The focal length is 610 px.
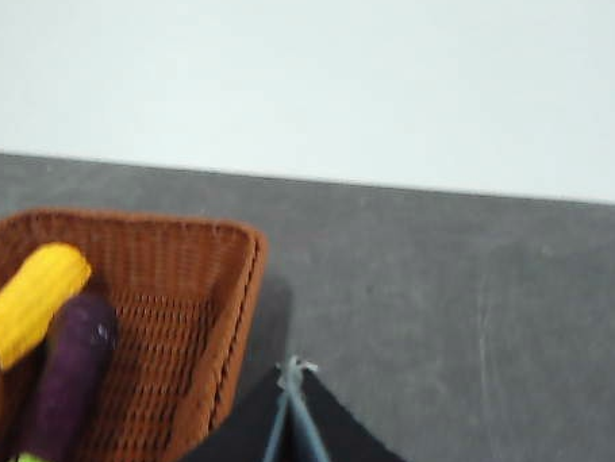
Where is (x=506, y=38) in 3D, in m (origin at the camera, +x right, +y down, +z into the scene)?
(0.220, -0.213, 0.695)

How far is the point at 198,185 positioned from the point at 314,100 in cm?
17.1

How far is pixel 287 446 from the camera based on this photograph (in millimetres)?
114

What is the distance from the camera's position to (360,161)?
761 millimetres

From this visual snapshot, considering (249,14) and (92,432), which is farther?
(249,14)

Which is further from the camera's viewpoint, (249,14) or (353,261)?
(249,14)

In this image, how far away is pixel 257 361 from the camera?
0.419m

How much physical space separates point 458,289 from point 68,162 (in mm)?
503

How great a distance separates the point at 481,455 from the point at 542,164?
48.6 cm

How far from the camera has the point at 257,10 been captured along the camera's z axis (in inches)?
27.32

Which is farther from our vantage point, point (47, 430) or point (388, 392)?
point (388, 392)

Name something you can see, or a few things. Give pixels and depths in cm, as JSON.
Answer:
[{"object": "wicker basket", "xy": [170, 331], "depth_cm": 42.1}, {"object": "corn cob", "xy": [30, 301], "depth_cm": 37.1}, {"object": "eggplant", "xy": [66, 387], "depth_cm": 30.0}]

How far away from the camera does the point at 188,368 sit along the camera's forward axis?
389mm

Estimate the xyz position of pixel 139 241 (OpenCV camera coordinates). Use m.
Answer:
(-0.126, 0.008, 0.456)

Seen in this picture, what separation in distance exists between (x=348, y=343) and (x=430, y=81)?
38.7 centimetres

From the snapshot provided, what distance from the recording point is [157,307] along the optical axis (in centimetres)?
44.7

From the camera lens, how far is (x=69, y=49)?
72.0 cm

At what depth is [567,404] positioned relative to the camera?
406 mm
